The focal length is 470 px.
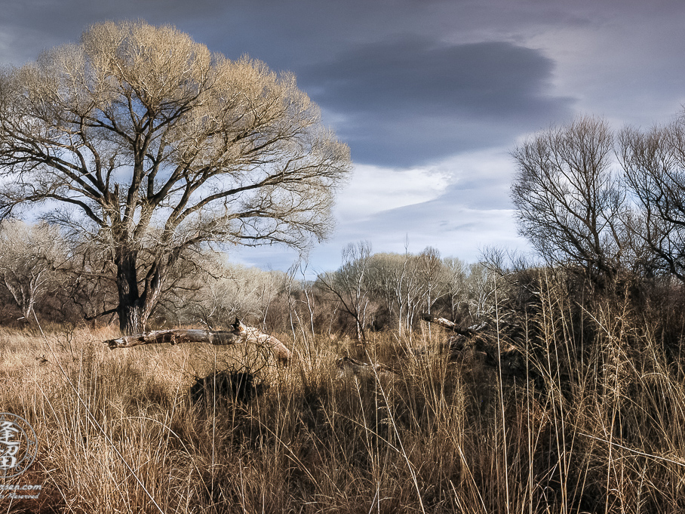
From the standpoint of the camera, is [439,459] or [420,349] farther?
[420,349]

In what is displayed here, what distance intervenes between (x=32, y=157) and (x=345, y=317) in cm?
1552

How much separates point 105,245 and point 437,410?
44.1ft

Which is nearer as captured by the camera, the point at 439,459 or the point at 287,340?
the point at 439,459

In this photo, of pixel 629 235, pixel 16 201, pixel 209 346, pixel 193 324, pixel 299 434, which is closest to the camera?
pixel 299 434

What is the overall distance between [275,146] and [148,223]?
5718mm

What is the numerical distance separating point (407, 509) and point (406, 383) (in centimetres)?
165

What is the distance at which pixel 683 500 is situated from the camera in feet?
8.44

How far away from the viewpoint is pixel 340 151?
18.3 metres

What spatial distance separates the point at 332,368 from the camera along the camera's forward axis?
16.2 ft

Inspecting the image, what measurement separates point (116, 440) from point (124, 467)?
78 centimetres

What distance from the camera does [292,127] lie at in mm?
17758

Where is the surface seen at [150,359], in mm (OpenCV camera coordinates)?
(-2692, 1438, 6478)

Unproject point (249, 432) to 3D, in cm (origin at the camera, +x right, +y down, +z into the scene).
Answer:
(-80, 151, 400)

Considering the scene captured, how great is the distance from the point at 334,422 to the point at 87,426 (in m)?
1.85

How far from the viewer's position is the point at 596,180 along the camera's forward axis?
2097 centimetres

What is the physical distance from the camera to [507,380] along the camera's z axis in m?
5.24

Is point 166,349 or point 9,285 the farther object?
point 9,285

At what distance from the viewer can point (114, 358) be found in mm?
6501

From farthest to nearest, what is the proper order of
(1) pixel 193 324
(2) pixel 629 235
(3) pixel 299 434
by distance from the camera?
1. (1) pixel 193 324
2. (2) pixel 629 235
3. (3) pixel 299 434

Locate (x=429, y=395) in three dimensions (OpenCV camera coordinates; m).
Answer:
(0.79, 1.25, 4.25)

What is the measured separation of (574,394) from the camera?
3440 millimetres

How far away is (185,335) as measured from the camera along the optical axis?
6.73m
